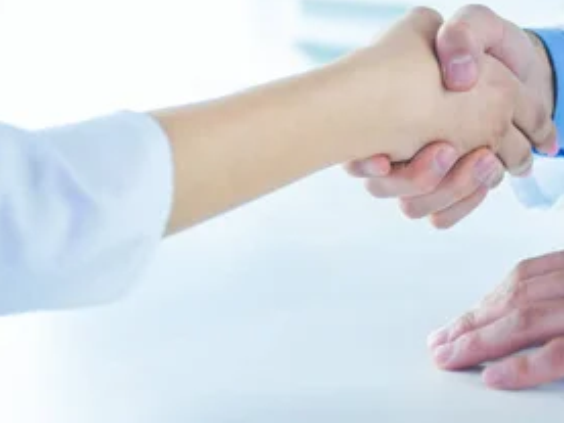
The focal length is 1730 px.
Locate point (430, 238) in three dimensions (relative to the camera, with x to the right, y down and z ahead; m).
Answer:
(0.11, 0.02, 1.23)

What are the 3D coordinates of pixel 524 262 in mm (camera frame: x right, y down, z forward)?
(144, 31, 1027)

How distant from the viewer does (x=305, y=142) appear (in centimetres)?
102

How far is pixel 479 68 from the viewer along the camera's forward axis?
1267 millimetres

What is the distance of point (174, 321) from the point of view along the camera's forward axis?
103 centimetres

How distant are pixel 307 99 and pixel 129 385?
0.71 feet

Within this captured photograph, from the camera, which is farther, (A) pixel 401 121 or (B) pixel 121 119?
(A) pixel 401 121

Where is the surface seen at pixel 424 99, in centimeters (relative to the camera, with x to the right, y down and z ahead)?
(10, -8, 124)

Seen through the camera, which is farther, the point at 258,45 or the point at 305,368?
the point at 258,45

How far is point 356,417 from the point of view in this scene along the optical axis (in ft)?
2.84

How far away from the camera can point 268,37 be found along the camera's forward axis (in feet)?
6.15

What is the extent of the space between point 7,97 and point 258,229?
1.62ft

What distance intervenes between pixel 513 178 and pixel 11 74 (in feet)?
2.13

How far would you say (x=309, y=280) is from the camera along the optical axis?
1.11 meters

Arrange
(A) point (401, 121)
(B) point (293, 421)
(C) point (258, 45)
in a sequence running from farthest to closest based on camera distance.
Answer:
(C) point (258, 45)
(A) point (401, 121)
(B) point (293, 421)

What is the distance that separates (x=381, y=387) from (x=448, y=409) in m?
0.05

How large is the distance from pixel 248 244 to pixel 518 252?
0.62 feet

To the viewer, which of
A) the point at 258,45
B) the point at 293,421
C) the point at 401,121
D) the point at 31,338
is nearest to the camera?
the point at 293,421

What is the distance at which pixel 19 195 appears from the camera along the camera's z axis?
82 cm

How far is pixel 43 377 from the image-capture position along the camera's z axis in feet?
3.08

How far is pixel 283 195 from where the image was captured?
4.49 feet

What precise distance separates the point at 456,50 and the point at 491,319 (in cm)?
34

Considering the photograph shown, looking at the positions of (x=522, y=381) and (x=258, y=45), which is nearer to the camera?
(x=522, y=381)
